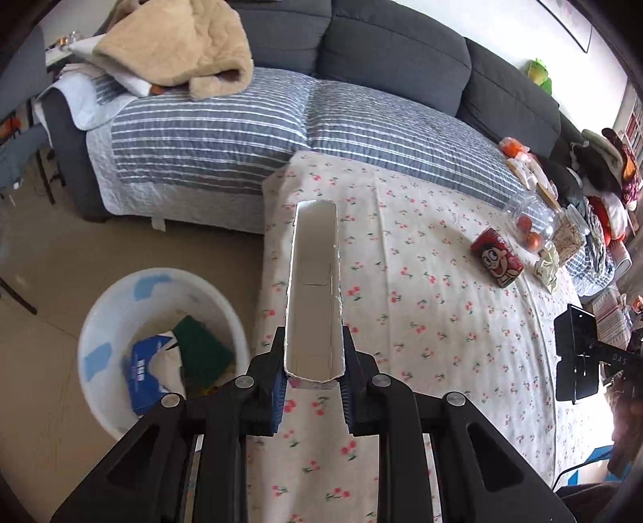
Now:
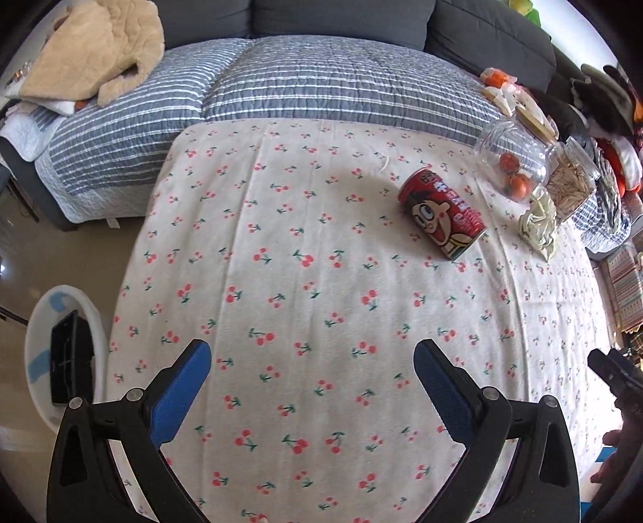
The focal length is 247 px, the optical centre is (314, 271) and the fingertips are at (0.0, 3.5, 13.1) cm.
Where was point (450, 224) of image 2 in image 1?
[507, 263]
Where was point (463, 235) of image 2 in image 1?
[514, 271]
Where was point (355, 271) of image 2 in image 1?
[458, 289]
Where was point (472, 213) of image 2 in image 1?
[517, 258]
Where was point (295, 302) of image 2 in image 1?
[432, 306]
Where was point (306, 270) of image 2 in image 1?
[433, 285]
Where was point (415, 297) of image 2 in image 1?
[489, 308]
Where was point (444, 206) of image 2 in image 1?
[503, 252]
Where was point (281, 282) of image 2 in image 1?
[422, 292]
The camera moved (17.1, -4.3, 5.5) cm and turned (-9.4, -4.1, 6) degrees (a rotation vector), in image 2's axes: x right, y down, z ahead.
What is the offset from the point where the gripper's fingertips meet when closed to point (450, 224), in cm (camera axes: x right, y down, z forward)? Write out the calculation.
In image 1: (507, 263)
Lens distortion: too large to triangulate
Depth by eye ≈ 19.5 cm
Right of the camera ≈ 12.2 cm
Down from the camera ≈ -4.2 cm
Offset = (right, down, depth) − fingertips = (12.2, -4.2, 19.5) − (0.0, 3.5, 13.1) = (12.2, -7.7, 6.4) cm
Is that point where the fingertips would close? no
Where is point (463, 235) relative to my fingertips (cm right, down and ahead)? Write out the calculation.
In image 1: (514, 271)
Lens distortion: too large to triangulate
Depth by eye ≈ 18.9 cm
Right of the camera ≈ 13.3 cm
Down from the camera ≈ -3.1 cm
Offset = (right, down, depth) − fingertips = (13.3, -3.1, 18.9) − (0.0, 3.5, 13.1) = (13.3, -6.6, 5.8) cm
Is that point where the fingertips would close? no
